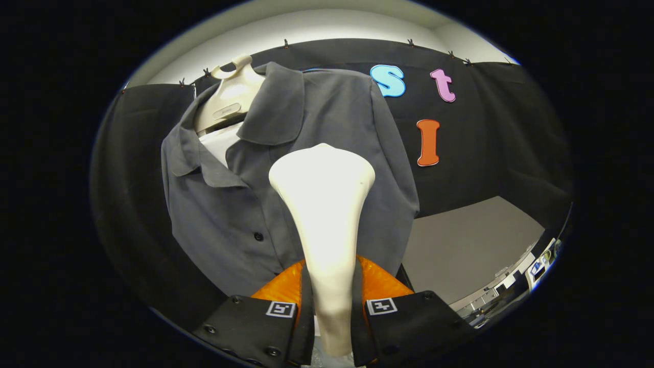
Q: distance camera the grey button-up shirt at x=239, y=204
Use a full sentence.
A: The grey button-up shirt at x=239, y=204 sits 20.7 centimeters from the camera.
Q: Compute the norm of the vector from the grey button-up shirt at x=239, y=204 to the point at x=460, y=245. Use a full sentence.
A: Taking depth into account, the grey button-up shirt at x=239, y=204 and the point at x=460, y=245 are 48.9 centimeters apart.
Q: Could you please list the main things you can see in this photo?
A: I can see a dark grey garment on a pale hanger, a smooth off-white object held in a gripper, black curtains, and colourful letters.
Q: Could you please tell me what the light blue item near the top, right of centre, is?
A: A letter S
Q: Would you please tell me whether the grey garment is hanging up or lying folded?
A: The grey garment is hanging up on a hanger.
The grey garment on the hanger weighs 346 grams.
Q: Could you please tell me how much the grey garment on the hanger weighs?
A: The grey garment on the hanger weighs 346 grams.
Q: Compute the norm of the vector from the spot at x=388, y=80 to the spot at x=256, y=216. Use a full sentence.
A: The 3D distance between the spot at x=388, y=80 and the spot at x=256, y=216 comes to 102.6 centimeters.
